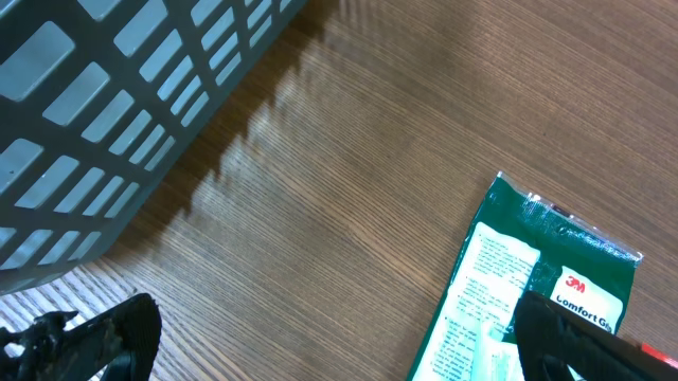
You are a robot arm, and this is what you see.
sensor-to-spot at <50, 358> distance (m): 0.061
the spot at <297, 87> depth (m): 0.293
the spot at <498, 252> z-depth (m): 0.262
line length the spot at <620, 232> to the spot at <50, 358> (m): 0.364
